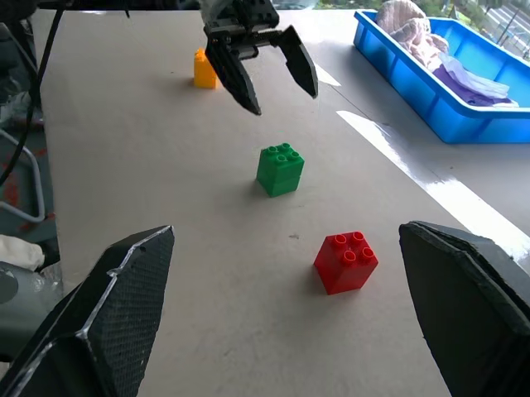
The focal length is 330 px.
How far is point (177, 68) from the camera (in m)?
0.45
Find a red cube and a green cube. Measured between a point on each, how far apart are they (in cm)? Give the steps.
Red cube: at (346, 260), depth ≈ 21.9 cm
Green cube: at (280, 165), depth ≈ 28.3 cm
Difference in the image plane ≈ 8.1 cm
Depth difference = 28.3 - 21.9 = 6.4 cm
Straight-line distance = √(difference in the image plane² + depth difference²) = √(8.1² + 6.4²) = 10.3 cm
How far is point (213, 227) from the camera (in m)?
0.27
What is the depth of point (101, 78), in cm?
40.7
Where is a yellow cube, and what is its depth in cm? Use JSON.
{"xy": [204, 78], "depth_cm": 41.2}
